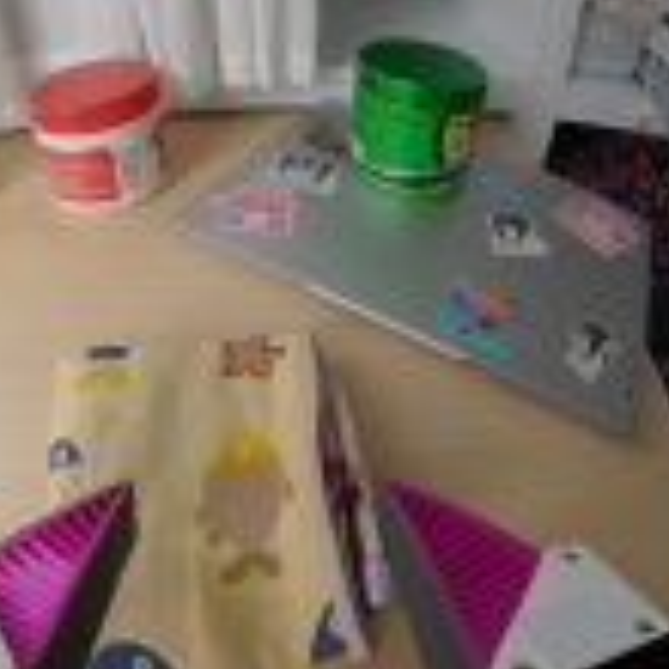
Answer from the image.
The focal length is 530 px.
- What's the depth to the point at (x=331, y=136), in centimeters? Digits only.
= 40.5
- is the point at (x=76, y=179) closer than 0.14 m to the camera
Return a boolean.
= False
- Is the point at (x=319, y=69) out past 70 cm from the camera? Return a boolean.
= False
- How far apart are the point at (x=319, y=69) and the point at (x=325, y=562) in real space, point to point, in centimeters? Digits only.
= 39.4
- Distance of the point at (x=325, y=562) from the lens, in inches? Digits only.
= 8.2
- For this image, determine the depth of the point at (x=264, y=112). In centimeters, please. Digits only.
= 45.9
